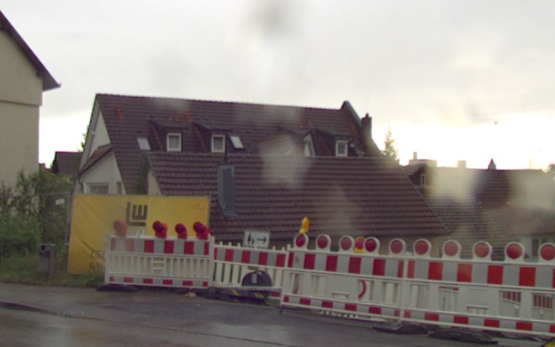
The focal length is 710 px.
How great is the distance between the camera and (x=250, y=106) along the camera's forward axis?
47.6m

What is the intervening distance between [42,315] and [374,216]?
17.5 metres

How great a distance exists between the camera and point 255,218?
81.6 ft

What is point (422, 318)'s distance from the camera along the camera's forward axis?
397 inches

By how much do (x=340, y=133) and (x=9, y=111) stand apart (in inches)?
1013

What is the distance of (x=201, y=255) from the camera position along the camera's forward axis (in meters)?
13.5

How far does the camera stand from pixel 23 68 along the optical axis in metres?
29.2

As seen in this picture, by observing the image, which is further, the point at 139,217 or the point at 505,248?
the point at 505,248

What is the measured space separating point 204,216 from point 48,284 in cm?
371

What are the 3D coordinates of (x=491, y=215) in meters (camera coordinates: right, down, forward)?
(15.64, 3.07, 54.70)

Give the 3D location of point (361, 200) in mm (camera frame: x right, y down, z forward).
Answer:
(3178, 1035, 27855)

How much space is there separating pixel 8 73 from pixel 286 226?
43.5 feet

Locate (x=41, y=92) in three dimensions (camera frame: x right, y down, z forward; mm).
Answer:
(-10146, -3399, 29904)

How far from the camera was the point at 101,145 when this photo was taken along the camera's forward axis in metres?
42.1

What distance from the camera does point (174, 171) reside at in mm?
25388

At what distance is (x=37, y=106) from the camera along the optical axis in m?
29.7

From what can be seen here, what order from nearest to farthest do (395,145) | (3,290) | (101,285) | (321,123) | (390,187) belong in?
1. (101,285)
2. (3,290)
3. (390,187)
4. (395,145)
5. (321,123)

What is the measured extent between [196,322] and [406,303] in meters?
3.78

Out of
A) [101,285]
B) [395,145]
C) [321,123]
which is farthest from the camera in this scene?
[321,123]

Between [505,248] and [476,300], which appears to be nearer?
[476,300]

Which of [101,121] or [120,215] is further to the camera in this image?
[101,121]

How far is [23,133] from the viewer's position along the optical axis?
29115mm

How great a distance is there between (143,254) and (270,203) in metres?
12.4
